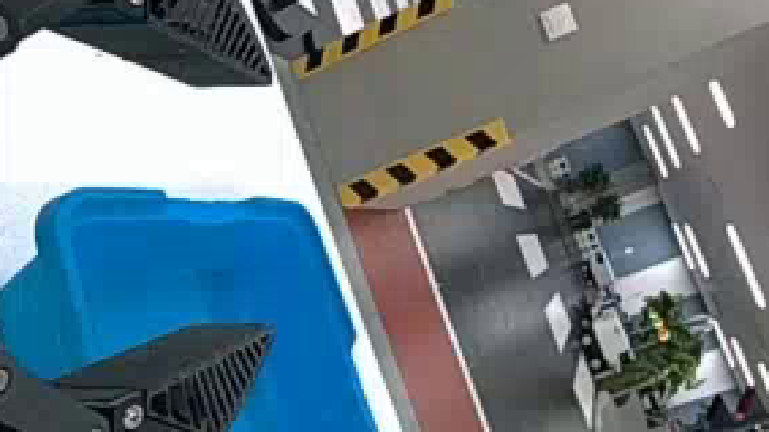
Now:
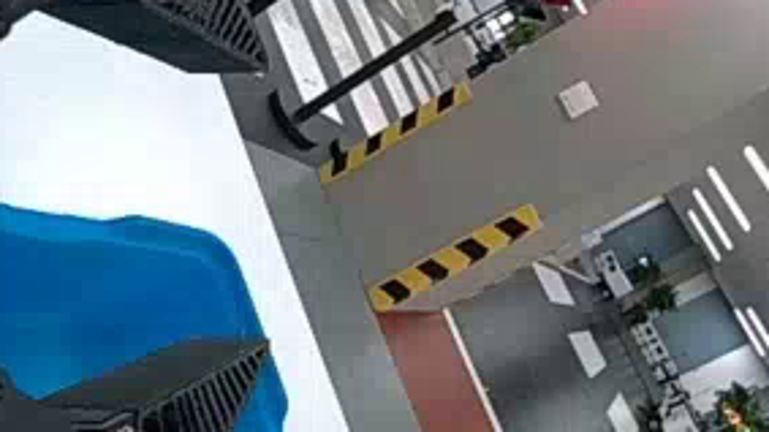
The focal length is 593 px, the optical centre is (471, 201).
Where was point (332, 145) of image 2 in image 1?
[306, 36]
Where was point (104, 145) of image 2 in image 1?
[191, 109]
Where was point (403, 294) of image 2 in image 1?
[371, 194]
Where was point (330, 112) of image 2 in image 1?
[306, 4]
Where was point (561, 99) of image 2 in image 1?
[541, 19]
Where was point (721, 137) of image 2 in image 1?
[690, 71]
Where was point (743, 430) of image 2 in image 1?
[664, 333]
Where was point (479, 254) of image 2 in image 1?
[447, 162]
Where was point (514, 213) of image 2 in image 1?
[485, 127]
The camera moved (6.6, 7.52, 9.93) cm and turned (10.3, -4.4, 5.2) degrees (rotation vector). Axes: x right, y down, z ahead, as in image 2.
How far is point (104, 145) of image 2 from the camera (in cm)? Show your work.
Match in image 1: (191, 109)
Lens distortion: small
Without the rotation = (191, 109) rotated by (-10.3, 4.4, -5.2) degrees = (245, 240)
Shift in x = 245 - 104 = 141 px
Pixels from centre = 245 - 471 = -226 px
Depth = (focal length * move right - pixels from centre * move ahead) / shift = (593 * 6.6 - (-226) * 9.93) / 141 = (3913.8 - (-2244.18)) / 141 = 6157.98 / 141 = 43.7 cm
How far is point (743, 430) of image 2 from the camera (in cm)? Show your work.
Match in image 1: (664, 333)
Lens distortion: small
Without the rotation = (664, 333) rotated by (-10.3, 4.4, -5.2) degrees = (746, 434)
Shift in y = 434 - 430 = 4 px, too small to triangulate
Estimated depth: about 850.9 cm
